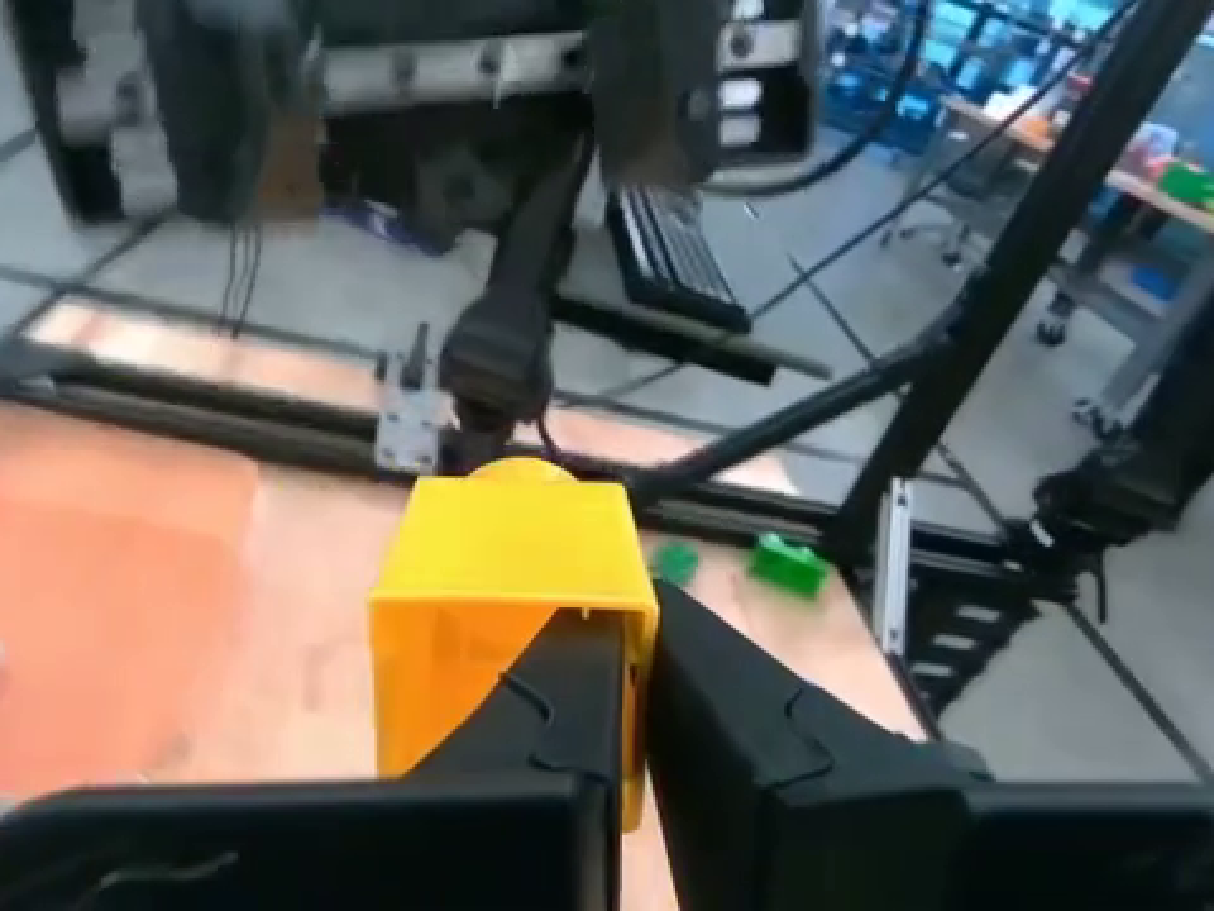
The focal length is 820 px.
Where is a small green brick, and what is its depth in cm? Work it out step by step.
Location: (785, 565)
Edge pixels: (752, 552), (823, 579)
Size in the image = sqrt((823 - 752)^2 + (579 - 552)^2) = 76 px
Actual size ≈ 6.5 cm
Distance = focal length * actual size / size in the image = 820 * 6.5 / 76 = 70.1 cm
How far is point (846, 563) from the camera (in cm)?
77.1
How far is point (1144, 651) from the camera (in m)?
2.327
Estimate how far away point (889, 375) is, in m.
0.660
